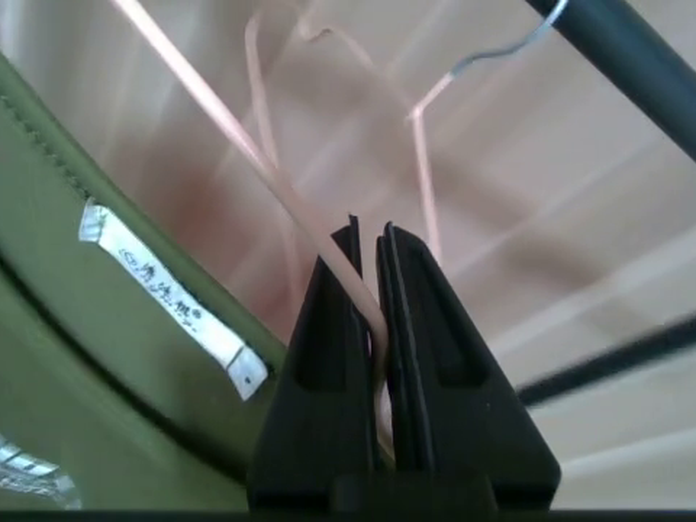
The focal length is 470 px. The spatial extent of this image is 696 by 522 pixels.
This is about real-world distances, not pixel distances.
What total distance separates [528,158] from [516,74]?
0.317 feet

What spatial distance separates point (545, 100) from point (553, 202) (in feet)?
0.436

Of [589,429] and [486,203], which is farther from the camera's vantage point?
[589,429]

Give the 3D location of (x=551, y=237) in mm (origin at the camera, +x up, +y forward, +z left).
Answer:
(29, 574, -248)

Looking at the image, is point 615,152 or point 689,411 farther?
point 689,411

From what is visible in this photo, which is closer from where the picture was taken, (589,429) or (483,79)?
(483,79)

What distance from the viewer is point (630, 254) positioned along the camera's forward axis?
57.9 centimetres

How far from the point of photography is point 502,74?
1.384 feet

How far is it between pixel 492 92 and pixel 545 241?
22.5 centimetres

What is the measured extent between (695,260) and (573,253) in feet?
0.460

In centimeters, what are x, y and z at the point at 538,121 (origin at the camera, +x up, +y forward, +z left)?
(13.4, 45.0, -18.2)

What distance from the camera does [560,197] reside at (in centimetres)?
52.1

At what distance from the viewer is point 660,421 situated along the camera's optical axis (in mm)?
773

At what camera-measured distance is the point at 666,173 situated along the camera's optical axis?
481mm

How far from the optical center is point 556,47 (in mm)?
396

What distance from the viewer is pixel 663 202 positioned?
510 mm

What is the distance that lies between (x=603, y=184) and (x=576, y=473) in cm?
69.0

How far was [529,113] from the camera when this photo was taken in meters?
0.446

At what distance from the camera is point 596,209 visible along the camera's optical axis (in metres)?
0.531

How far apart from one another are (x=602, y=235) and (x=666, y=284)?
0.453 ft

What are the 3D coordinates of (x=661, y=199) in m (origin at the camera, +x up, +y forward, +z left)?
(0.066, 0.507, -0.338)
